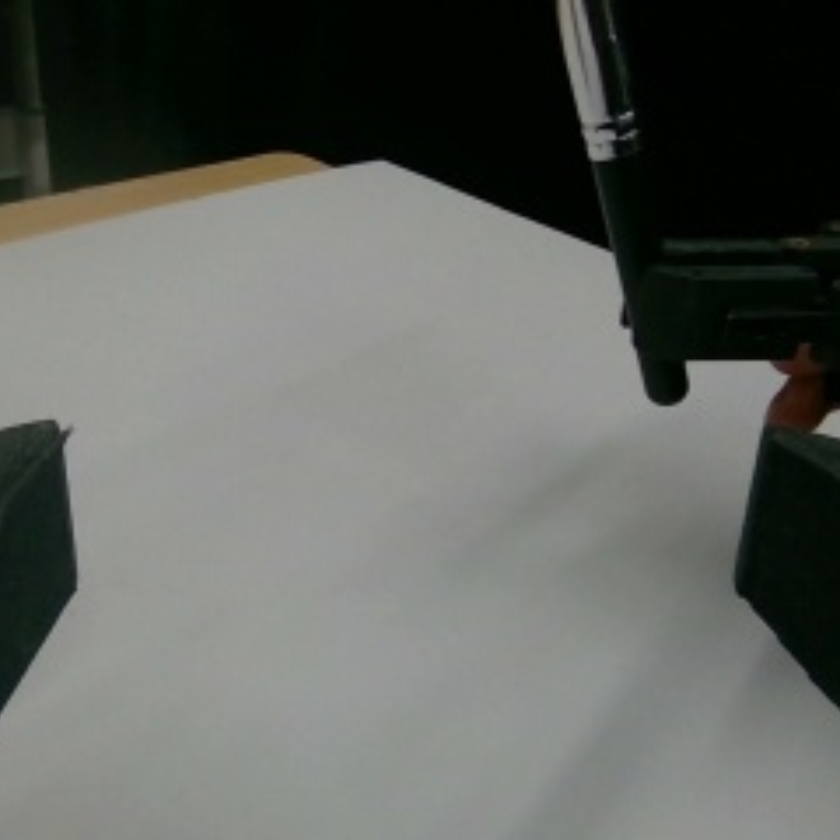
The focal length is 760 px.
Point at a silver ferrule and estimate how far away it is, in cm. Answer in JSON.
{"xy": [603, 43], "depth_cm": 16.7}
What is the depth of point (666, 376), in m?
0.204
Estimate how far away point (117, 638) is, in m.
0.219
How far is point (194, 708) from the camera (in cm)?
20.4
